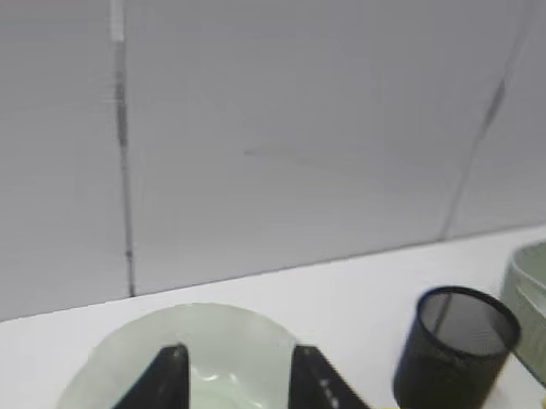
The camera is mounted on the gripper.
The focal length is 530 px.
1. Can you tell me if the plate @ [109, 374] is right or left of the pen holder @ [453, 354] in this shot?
left
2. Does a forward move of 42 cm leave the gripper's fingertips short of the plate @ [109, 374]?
no
